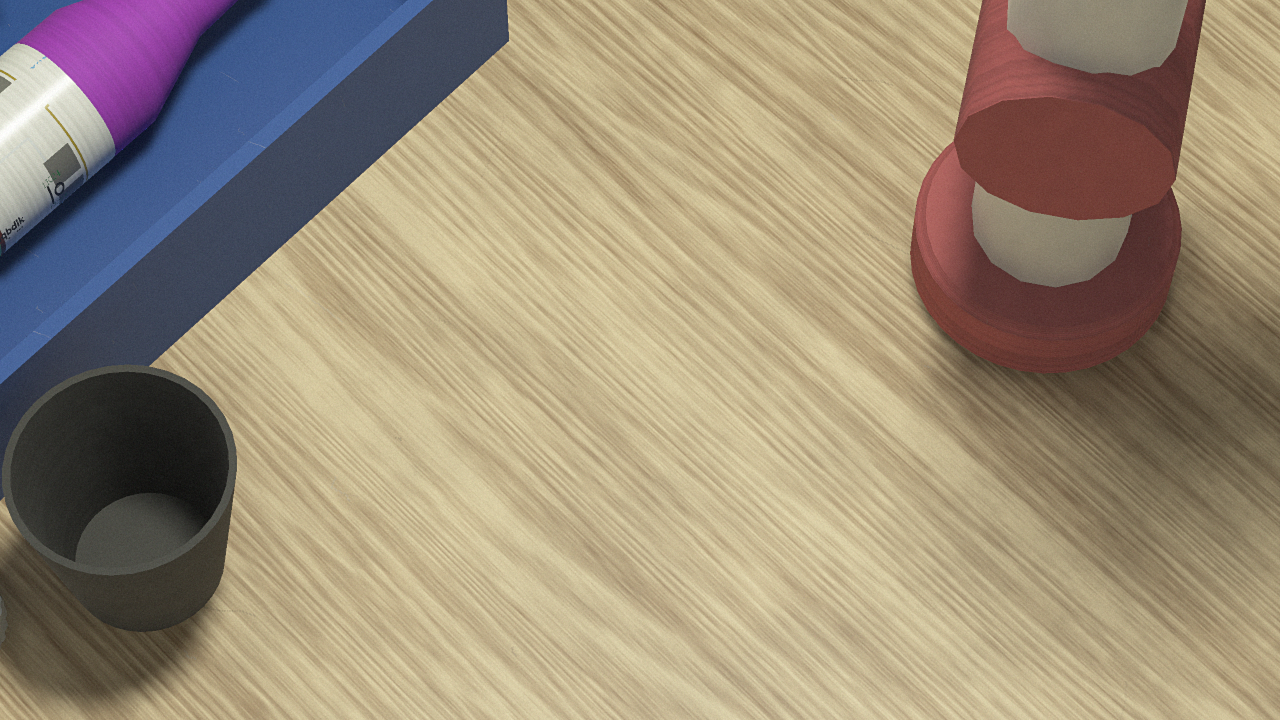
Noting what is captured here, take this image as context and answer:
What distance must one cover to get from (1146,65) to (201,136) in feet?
1.356

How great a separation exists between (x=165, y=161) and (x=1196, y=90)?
43.0 centimetres

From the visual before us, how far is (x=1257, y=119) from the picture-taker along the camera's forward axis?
4.674 ft

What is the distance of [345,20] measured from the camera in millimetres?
1443

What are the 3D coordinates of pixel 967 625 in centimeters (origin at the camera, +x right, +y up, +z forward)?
(12.6, -10.2, 131.6)

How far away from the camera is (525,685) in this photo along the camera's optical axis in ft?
4.280

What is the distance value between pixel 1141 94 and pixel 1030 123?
41 mm

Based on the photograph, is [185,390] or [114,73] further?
[114,73]

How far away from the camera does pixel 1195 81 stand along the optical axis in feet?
4.702

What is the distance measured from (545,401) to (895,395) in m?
0.139

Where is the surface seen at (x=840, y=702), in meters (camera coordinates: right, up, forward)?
(0.076, -0.130, 1.301)

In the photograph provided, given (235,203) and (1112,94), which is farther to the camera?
(235,203)

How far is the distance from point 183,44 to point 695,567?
0.990 feet

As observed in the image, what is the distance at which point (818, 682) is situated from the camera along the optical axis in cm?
130.5

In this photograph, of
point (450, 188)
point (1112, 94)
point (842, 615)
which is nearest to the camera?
point (1112, 94)

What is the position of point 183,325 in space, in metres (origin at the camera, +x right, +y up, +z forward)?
(-0.183, 0.014, 1.370)

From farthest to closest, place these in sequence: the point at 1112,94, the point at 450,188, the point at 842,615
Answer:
the point at 450,188 → the point at 842,615 → the point at 1112,94

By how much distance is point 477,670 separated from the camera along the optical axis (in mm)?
1307

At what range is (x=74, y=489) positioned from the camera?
1313 millimetres

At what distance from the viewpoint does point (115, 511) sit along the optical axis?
4.377 ft

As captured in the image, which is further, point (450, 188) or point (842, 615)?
point (450, 188)

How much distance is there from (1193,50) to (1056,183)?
70 millimetres

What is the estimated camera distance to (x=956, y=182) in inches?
53.90
